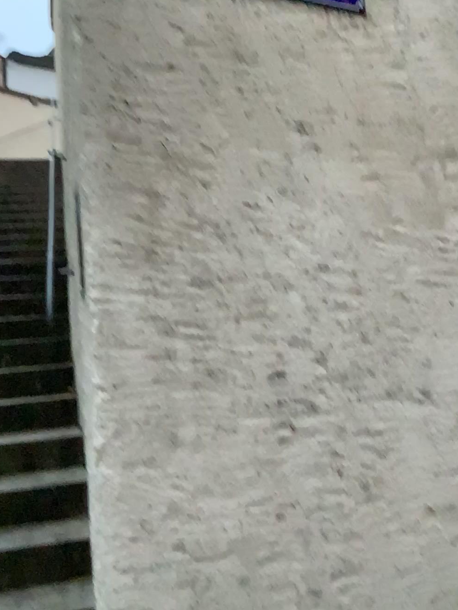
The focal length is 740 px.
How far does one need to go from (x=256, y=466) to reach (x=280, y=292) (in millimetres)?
580

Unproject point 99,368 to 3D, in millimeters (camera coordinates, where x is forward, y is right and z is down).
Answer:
(2164, -372, 185)

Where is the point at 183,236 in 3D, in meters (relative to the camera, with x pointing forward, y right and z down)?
(2.37, -0.14, -0.22)

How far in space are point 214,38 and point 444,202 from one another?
1.11 metres

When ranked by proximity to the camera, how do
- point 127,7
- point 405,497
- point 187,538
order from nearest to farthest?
point 187,538
point 127,7
point 405,497

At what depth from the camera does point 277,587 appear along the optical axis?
2292 mm

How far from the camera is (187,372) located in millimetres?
2288

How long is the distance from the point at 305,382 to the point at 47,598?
51.2 inches

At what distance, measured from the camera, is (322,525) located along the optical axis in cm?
240

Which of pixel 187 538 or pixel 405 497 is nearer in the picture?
pixel 187 538

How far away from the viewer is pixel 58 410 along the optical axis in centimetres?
392

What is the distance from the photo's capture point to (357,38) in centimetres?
286

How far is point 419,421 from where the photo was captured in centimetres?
267

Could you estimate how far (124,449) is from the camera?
7.02 feet

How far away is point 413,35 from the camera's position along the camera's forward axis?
300 centimetres

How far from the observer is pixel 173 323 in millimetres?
2298

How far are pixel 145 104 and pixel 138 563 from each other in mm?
1387

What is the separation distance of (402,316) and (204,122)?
3.31 feet

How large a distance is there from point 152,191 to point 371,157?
36.4 inches

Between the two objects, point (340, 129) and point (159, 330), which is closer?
point (159, 330)

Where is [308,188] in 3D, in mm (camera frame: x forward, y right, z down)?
(2621, 284, -417)

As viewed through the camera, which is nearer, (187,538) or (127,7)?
(187,538)

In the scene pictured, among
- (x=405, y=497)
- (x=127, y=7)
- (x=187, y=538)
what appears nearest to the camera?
(x=187, y=538)
